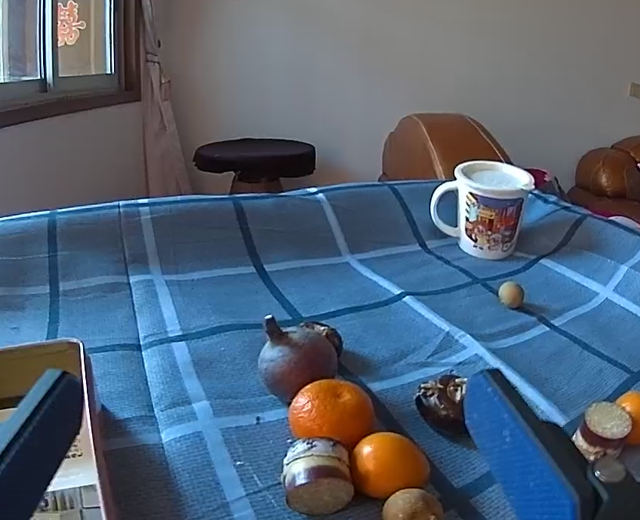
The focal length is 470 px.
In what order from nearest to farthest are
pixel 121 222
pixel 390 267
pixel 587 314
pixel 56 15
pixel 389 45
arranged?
pixel 587 314 < pixel 121 222 < pixel 390 267 < pixel 56 15 < pixel 389 45

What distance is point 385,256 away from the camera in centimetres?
52.4

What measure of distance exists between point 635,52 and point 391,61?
5.323ft

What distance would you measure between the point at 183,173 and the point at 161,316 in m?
2.270

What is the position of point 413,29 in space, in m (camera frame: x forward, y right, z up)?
(2.301, 0.548, 1.262)

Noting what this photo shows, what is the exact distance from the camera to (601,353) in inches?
13.40

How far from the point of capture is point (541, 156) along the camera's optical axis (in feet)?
8.208

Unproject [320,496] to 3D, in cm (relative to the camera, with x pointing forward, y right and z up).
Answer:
(20.0, 0.2, -11.2)

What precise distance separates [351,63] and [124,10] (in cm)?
127.1

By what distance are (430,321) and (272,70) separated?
237.3 cm

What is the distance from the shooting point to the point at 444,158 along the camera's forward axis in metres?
1.418

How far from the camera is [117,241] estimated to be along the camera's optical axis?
44.2 centimetres

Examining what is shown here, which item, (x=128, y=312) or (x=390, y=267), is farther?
(x=390, y=267)

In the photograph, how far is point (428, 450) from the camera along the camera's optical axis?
0.251 m

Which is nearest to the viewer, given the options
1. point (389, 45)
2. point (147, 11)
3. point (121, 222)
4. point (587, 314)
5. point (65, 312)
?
point (65, 312)

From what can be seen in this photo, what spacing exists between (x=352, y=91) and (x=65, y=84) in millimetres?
1521

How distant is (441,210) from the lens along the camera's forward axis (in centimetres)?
57.0

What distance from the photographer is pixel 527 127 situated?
2.446m

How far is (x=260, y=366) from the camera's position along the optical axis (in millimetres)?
282

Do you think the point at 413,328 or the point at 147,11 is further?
the point at 147,11

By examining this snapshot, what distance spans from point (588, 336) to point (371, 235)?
10.85 inches

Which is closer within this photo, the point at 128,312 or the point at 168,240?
the point at 128,312

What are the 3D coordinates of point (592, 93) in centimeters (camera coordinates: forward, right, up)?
(231.7, 168.4, 97.5)
